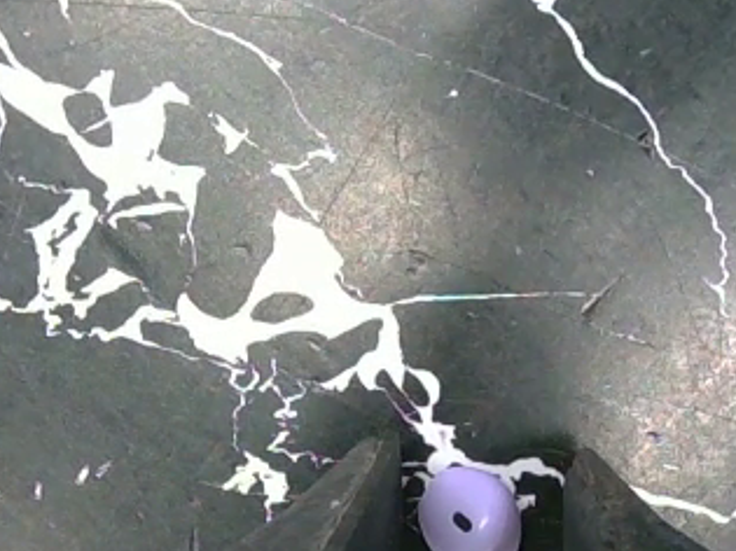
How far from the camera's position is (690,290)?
0.14 m

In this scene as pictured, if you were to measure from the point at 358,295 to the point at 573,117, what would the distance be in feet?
0.15

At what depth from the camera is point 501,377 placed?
0.486 feet

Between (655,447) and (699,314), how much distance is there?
2.3 cm

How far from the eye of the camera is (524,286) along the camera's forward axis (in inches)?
5.82

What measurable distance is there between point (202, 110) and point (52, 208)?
29 millimetres

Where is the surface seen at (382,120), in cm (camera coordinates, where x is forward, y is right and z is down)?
(15.0, 0.3, -2.5)

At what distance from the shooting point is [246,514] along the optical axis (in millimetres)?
153

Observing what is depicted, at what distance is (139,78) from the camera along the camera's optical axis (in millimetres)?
154

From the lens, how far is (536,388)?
148 millimetres

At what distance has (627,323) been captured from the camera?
0.15 meters

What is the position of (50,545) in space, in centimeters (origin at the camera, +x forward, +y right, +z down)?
(15.6, -5.2, 4.5)

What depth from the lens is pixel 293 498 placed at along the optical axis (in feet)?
0.50

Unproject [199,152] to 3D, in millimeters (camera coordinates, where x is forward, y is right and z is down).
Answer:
(153, -26, -19)

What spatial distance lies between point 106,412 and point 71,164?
0.04 m

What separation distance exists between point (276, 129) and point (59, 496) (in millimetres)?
70

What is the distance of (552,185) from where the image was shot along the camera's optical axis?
147 millimetres

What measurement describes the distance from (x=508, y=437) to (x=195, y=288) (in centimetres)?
5.6
